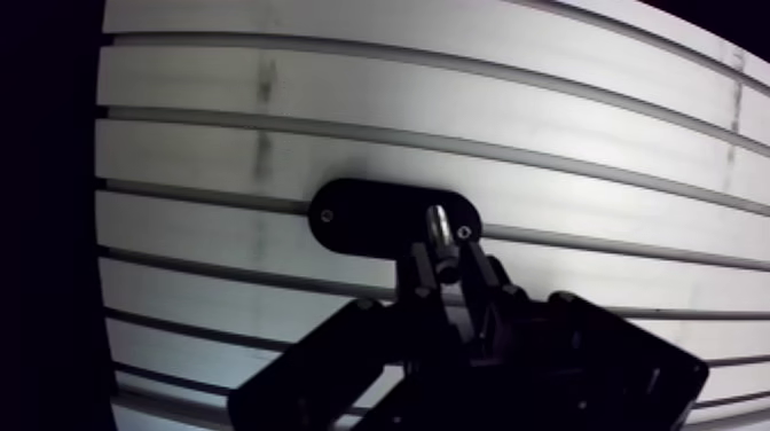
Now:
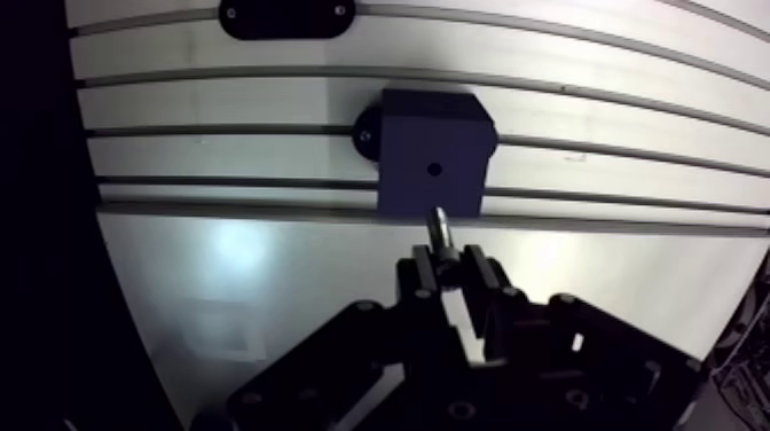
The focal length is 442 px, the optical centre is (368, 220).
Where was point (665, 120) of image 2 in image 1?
[738, 329]
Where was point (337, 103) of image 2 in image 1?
hidden
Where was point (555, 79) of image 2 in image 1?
[657, 306]
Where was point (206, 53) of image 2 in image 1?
[282, 256]
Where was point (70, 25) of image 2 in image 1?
[98, 173]
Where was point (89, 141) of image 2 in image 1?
[108, 321]
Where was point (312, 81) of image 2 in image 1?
hidden
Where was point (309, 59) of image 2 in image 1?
hidden
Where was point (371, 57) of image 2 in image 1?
hidden
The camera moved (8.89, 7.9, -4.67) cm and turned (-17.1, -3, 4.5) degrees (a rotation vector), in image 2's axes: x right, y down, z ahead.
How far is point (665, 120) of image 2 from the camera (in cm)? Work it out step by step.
Same point in image 1: (738, 329)
Lens distortion: too large to triangulate
Depth by eye ≈ 33.5 cm
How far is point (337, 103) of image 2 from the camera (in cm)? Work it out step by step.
Same point in image 1: hidden, so can't triangulate
Depth by eye ≈ 34.3 cm
